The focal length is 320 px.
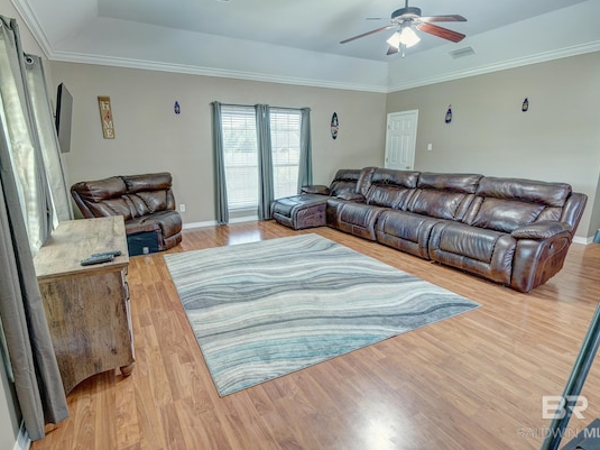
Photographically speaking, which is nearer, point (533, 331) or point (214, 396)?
point (214, 396)

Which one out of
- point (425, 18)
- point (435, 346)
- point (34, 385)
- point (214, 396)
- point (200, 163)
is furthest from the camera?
point (200, 163)

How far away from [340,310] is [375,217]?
2.25m

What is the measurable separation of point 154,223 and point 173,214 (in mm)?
432

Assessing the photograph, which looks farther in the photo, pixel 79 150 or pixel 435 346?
pixel 79 150

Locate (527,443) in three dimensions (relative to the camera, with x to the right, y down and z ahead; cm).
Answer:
(106, 102, 154)

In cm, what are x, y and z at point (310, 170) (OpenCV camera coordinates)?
(20, -113, 664)

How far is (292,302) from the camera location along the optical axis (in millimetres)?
2895

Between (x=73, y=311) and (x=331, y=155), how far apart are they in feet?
19.6

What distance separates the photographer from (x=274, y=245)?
457 centimetres

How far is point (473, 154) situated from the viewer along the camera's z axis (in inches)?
232

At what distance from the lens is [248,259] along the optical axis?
3.96 metres

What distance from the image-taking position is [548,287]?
3303mm

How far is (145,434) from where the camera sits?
60.9 inches

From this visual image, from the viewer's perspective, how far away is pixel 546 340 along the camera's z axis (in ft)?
7.82

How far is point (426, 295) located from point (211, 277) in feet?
7.11

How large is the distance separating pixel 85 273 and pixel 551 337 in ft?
10.2

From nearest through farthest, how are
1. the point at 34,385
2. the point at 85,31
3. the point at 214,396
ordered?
1. the point at 34,385
2. the point at 214,396
3. the point at 85,31

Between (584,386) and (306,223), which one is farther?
(306,223)

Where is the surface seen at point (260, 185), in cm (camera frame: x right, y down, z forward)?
(-76, -75, 610)

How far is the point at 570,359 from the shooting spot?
2.16 meters

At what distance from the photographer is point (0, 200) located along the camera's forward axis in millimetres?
1238

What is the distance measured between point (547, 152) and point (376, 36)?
3.11 m
